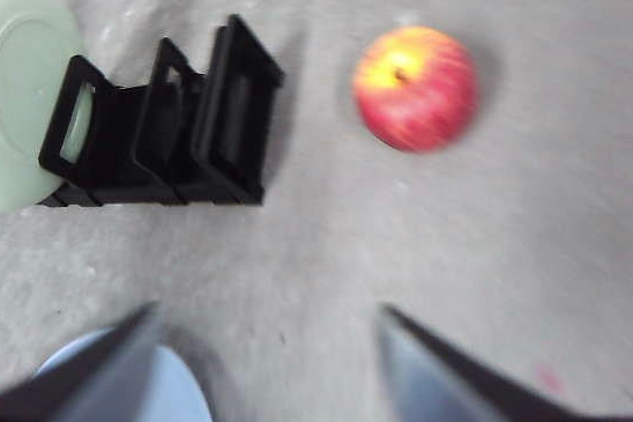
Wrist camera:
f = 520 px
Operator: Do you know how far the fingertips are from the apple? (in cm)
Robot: 21.5 cm away.
